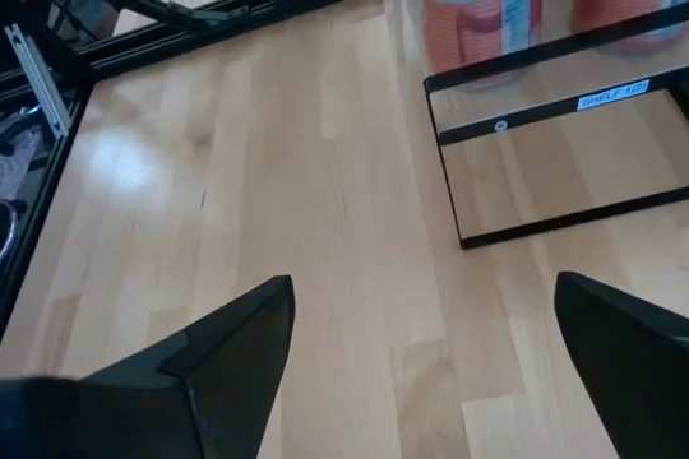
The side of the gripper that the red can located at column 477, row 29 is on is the right.
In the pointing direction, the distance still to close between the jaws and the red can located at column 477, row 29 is 128 millimeters.
